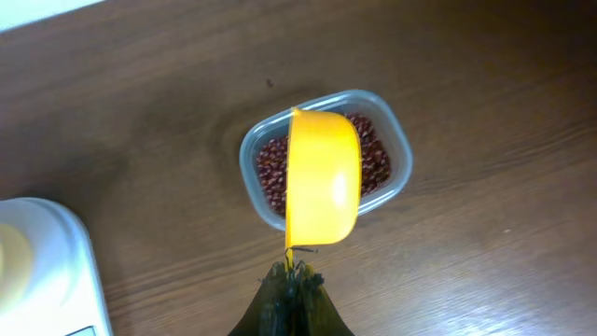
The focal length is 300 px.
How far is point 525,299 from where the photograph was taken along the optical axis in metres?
0.33

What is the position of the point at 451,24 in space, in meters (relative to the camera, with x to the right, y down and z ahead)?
(0.215, -0.198, 0.416)

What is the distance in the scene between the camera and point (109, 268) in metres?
0.34

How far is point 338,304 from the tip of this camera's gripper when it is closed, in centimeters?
26.5

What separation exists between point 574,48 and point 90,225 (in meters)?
0.66

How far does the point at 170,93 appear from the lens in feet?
1.30

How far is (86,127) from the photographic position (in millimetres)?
388

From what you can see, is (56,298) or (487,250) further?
(487,250)

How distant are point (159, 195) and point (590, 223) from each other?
1.648 feet

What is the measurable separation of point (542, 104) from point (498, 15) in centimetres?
14.0

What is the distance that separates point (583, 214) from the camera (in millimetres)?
348

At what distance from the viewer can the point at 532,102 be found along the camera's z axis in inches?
15.09

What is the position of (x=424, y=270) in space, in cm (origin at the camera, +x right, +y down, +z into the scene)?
(14.4, 11.5, 33.6)

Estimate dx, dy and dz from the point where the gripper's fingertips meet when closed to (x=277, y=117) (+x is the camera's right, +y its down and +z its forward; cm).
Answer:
(-1.8, -8.5, 20.9)

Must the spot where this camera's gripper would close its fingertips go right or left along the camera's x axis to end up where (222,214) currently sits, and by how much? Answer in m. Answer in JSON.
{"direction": "left", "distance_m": 0.086}

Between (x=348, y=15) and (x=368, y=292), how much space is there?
1.192 ft

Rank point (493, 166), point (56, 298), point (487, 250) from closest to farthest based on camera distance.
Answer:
point (56, 298) < point (487, 250) < point (493, 166)

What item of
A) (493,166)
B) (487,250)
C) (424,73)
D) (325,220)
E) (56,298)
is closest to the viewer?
(325,220)

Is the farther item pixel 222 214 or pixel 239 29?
pixel 239 29

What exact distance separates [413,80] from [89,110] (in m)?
0.43

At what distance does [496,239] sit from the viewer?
13.49 inches

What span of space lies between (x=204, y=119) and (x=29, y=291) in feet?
0.83

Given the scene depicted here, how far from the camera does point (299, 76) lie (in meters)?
0.40

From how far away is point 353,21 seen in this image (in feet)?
1.38

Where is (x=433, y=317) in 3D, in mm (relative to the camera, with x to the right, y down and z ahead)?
(149, 163, 325)

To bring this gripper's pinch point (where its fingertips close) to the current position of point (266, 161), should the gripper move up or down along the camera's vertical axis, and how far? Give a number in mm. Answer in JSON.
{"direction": "up", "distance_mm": 42}
